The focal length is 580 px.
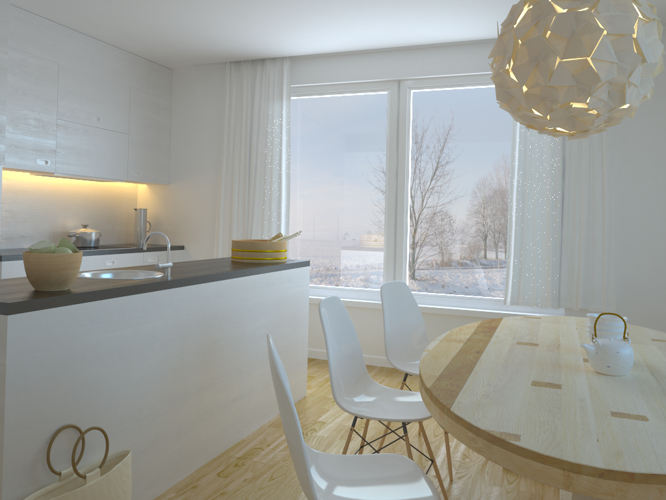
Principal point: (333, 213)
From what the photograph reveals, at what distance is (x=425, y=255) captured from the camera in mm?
4897

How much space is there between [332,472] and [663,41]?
13.1 feet

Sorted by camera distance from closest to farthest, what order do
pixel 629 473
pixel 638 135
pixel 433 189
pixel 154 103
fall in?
pixel 629 473, pixel 638 135, pixel 433 189, pixel 154 103

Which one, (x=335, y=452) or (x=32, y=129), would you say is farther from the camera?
(x=32, y=129)

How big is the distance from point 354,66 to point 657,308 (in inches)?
121

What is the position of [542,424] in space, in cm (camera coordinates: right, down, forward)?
(54, 54, 148)

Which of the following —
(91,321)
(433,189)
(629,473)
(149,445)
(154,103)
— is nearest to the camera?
(629,473)

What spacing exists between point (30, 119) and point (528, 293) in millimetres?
3940

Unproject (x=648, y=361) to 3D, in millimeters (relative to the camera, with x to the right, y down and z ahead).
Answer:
(1219, 568, 2223)

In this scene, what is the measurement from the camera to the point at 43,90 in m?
4.34

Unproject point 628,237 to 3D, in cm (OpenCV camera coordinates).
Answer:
(219, 18, 426)

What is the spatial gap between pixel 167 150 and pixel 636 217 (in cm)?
420

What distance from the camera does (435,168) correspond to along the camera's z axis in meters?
4.88

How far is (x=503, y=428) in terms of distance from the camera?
4.76 ft

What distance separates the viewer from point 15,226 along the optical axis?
4.58 metres

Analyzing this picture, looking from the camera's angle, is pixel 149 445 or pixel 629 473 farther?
pixel 149 445

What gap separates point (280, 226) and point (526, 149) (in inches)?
86.4

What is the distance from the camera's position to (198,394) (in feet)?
9.26

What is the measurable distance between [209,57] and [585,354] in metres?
4.19

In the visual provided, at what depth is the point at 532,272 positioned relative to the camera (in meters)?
4.39

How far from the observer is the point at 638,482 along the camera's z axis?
3.97 ft

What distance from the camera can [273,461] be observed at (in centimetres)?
293

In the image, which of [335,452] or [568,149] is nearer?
[335,452]
